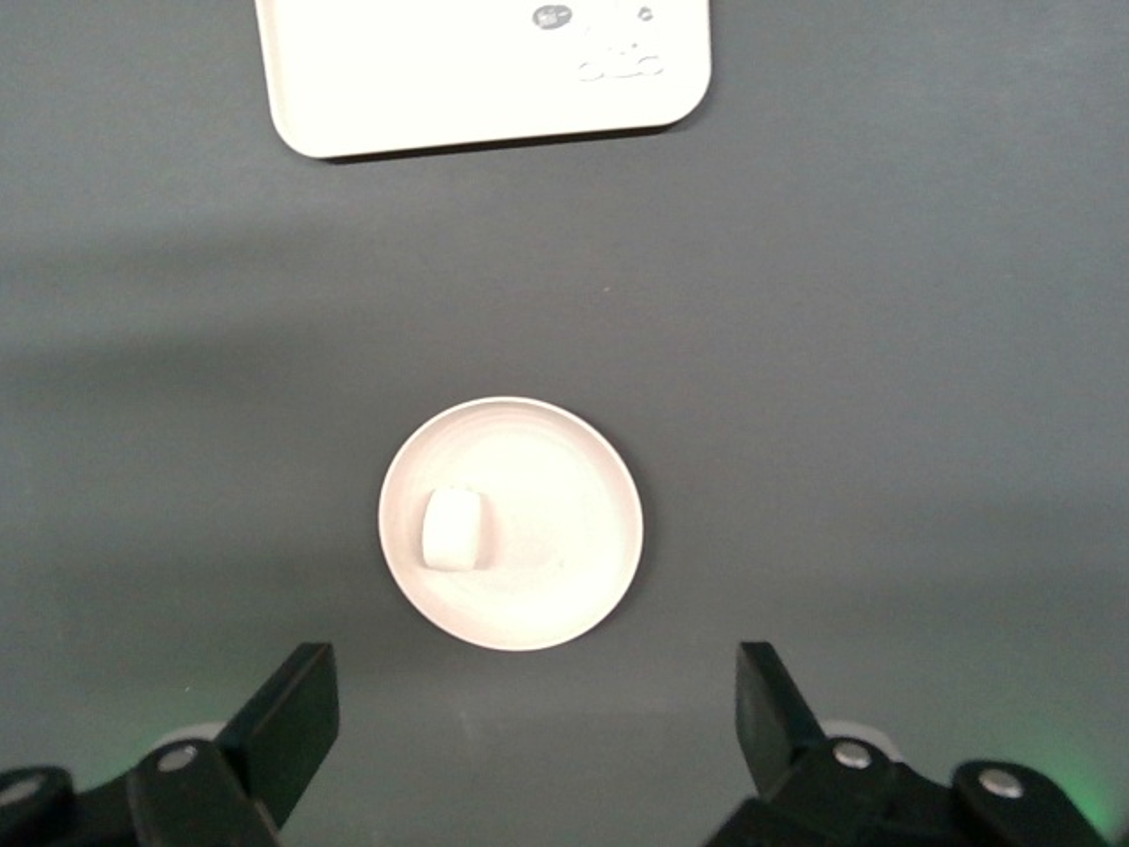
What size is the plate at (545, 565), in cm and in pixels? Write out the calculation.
Actual size: about 19.8 cm
Edges: (378, 524), (643, 524)
Size in pixels = 643 - 378 = 265 px
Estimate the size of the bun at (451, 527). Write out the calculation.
Actual size: about 6.1 cm
Edges: (448, 571), (454, 488)
Size in pixels = sqrt((454 - 448)^2 + (571 - 488)^2) = 83 px
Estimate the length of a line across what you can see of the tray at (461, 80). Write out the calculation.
Actual size: about 30.8 cm
Edges: (267, 80), (710, 80)
Size in pixels = 710 - 267 = 443 px
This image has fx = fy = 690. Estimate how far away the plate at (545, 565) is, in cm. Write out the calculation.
Depth = focal length * actual size / size in pixels = 690 * 19.8 / 265 = 51.6 cm
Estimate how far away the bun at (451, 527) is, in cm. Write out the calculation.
Depth = focal length * actual size / size in pixels = 690 * 6.1 / 83 = 50.7 cm
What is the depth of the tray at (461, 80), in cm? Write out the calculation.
Depth = focal length * actual size / size in pixels = 690 * 30.8 / 443 = 48.0 cm
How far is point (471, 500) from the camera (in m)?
0.503
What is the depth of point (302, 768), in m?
0.134
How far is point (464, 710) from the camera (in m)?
0.568
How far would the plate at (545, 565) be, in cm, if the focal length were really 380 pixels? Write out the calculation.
Depth = focal length * actual size / size in pixels = 380 * 19.8 / 265 = 28.4 cm
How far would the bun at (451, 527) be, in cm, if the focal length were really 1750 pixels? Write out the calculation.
Depth = focal length * actual size / size in pixels = 1750 * 6.1 / 83 = 128.6 cm
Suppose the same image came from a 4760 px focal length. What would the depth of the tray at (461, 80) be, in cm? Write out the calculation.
Depth = focal length * actual size / size in pixels = 4760 * 30.8 / 443 = 330.9 cm
